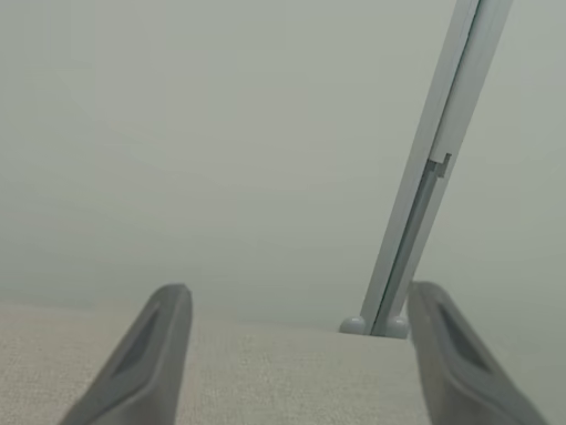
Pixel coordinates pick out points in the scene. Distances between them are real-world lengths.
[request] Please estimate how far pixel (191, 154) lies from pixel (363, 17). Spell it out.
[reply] ten inches
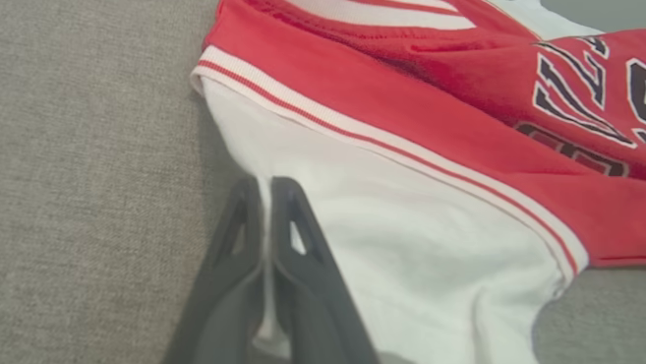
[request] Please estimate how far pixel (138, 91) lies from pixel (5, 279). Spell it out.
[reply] three inches
